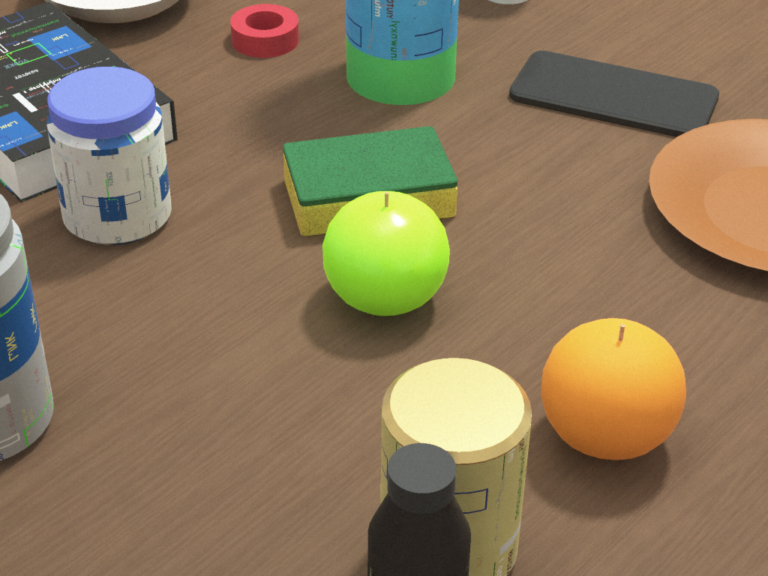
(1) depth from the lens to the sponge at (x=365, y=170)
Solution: Approximately 989 millimetres
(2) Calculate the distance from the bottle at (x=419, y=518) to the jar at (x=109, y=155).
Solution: Approximately 402 millimetres
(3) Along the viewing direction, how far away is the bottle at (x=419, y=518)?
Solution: Approximately 621 millimetres
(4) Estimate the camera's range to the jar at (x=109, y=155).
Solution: Approximately 920 millimetres
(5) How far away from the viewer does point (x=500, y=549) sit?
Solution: Approximately 727 millimetres
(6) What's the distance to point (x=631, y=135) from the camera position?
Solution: Approximately 1084 millimetres
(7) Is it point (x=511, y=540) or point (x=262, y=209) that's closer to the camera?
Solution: Point (x=511, y=540)
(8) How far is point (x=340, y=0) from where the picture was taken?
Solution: Approximately 1246 millimetres
